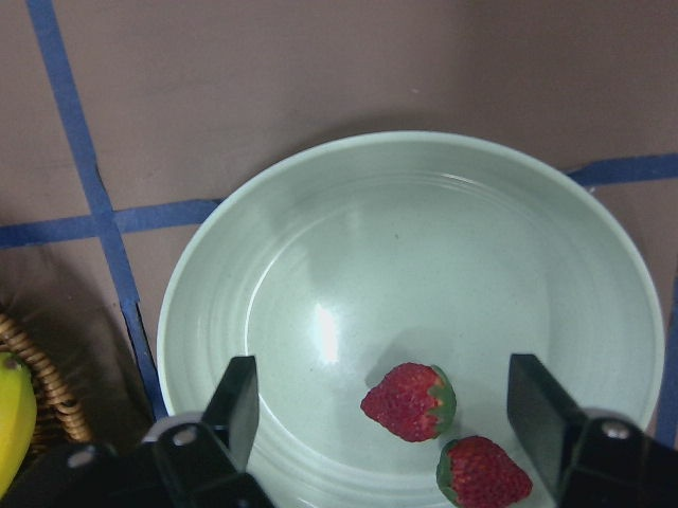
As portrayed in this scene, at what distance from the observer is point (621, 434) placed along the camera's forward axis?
0.100 meters

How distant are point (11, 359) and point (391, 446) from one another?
0.530 feet

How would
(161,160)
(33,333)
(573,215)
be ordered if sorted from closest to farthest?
(573,215) → (161,160) → (33,333)

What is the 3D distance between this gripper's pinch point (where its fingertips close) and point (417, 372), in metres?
0.051

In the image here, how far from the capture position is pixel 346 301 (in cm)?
20.9

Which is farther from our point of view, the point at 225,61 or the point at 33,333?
the point at 33,333

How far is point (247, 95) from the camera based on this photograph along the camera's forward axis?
7.33 inches

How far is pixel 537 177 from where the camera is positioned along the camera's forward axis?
166mm

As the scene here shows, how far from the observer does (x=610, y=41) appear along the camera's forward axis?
0.566ft

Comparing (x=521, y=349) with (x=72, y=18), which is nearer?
(x=72, y=18)

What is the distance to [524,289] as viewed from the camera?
201mm

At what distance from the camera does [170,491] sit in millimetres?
84

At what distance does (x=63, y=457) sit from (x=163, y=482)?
0.071 feet

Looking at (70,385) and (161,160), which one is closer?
(161,160)

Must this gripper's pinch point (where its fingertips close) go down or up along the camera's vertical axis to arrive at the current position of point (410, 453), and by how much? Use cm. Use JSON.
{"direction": "down", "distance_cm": 5.6}

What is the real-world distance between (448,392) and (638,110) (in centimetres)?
12.9

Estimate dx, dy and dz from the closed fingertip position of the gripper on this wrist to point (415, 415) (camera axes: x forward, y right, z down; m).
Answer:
(0.037, 0.016, 0.026)

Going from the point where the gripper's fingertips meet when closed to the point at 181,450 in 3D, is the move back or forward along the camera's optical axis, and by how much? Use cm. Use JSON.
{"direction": "back", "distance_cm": 6.2}

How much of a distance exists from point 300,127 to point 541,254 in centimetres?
10.5

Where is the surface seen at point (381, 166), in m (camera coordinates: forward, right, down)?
(0.179, 0.012, -0.031)

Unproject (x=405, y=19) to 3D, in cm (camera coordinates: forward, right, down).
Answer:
(17.4, 2.0, -8.2)

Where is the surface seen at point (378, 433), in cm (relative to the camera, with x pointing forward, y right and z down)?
(23.0, 1.5, 8.4)

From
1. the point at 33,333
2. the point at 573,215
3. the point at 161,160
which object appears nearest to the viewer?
the point at 573,215

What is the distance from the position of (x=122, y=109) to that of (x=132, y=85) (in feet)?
0.035

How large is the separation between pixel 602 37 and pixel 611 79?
0.015 metres

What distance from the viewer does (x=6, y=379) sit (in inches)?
6.94

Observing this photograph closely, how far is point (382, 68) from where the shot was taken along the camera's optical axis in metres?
0.180
